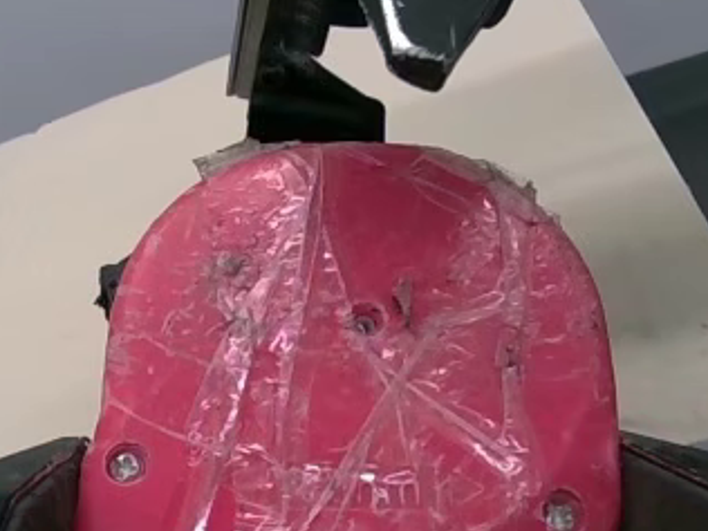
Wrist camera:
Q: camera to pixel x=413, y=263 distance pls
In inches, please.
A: It's 4.0 inches away.
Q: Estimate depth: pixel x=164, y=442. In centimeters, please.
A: Close to 9.1 centimeters.
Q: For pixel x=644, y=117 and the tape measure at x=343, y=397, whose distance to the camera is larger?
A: Pixel x=644, y=117 is further.
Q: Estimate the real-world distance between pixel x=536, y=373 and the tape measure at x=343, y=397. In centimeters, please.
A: Somewhere around 2.1 centimeters.
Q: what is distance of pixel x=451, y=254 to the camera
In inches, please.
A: 4.1 inches from the camera.
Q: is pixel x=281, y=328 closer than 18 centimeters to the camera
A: Yes
